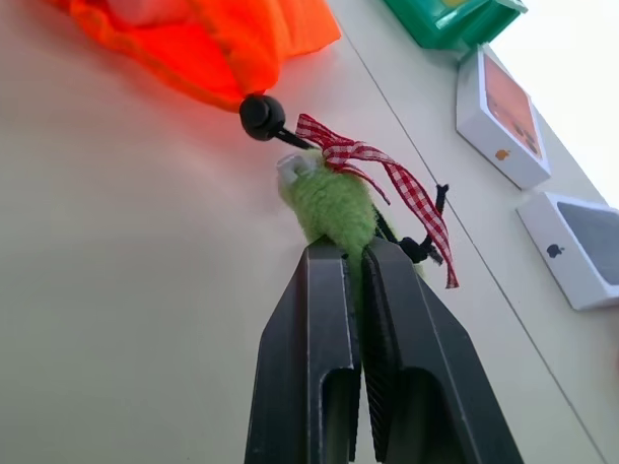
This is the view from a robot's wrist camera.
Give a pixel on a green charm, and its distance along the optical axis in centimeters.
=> (330, 201), 9.7 centimeters
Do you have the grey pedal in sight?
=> Nope.
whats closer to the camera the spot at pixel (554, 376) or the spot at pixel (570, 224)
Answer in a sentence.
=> Of the spot at pixel (554, 376) and the spot at pixel (570, 224), the shallower in depth is the spot at pixel (554, 376).
